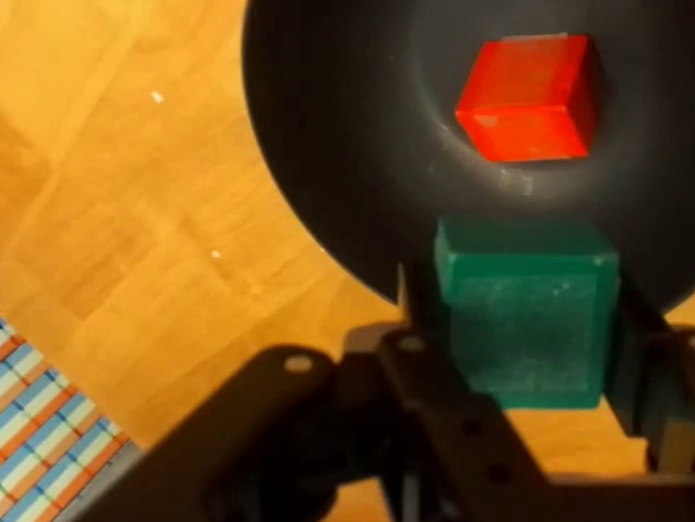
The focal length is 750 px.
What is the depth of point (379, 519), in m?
0.544
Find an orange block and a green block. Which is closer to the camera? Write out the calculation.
Orange block: pixel (528, 98), depth ≈ 25.3 cm
Green block: pixel (533, 334), depth ≈ 14.5 cm
Compare the depths: 14.5 < 25.3
Closer: green block
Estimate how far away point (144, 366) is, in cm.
56.0
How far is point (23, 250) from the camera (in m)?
0.544
